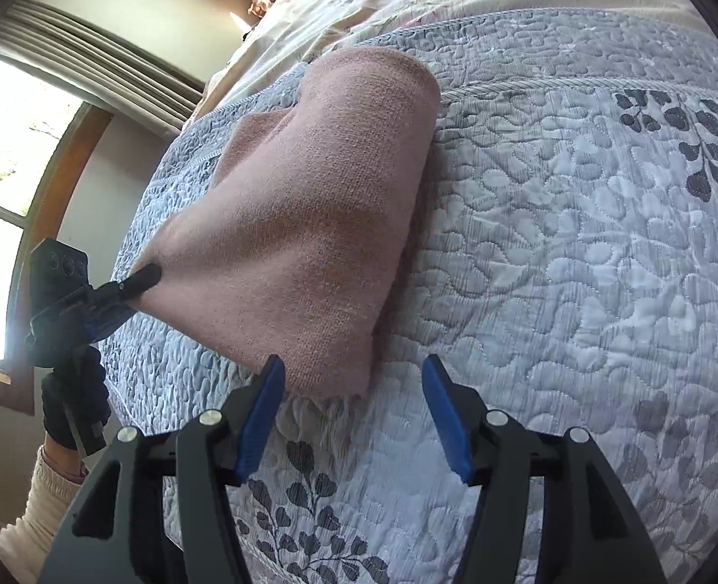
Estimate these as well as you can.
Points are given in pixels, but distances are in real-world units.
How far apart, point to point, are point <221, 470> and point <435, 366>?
8.3 cm

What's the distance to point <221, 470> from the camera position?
6.1 cm

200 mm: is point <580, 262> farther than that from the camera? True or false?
False

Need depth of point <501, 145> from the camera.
19.3 cm

